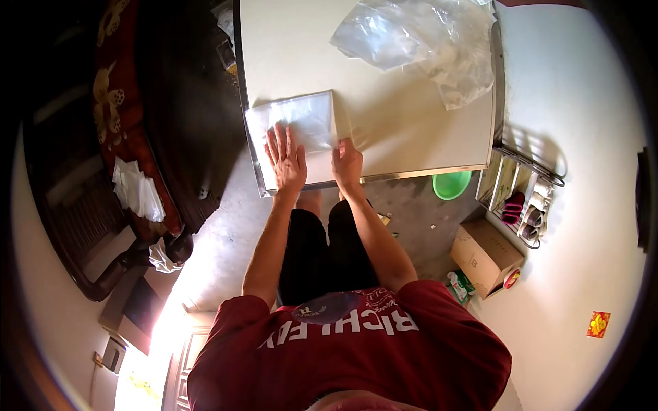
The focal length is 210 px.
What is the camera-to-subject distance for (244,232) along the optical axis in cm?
140.1

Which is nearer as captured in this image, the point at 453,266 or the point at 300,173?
the point at 300,173

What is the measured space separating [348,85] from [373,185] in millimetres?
806

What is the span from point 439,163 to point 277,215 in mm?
509

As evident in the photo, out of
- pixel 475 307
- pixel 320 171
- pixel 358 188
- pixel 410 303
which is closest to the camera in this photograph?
pixel 410 303

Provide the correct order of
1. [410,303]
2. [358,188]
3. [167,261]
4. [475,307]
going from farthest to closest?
[475,307] > [167,261] > [358,188] > [410,303]

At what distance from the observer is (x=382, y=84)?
1.557 feet

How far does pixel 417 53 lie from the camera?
41.3 cm

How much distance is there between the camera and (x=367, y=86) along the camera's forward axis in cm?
47.5

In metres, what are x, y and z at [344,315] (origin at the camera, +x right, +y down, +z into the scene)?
(0.021, 0.166, 0.273)

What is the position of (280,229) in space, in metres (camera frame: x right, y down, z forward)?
(-0.107, 0.061, 0.443)

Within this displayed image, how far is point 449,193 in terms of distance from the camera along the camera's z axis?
125.1 cm

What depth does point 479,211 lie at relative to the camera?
137.9 cm

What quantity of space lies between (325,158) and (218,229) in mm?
1080

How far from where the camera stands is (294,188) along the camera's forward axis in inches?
18.93

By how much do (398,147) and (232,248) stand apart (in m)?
1.362

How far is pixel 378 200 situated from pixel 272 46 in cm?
109.2

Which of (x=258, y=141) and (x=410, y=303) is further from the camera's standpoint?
(x=258, y=141)

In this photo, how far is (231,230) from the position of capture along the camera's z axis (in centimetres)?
131.5

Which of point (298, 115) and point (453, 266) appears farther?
point (453, 266)

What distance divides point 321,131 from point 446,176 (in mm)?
1074

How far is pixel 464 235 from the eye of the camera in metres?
1.398

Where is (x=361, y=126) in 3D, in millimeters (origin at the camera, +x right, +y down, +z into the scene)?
(83, -199, 527)
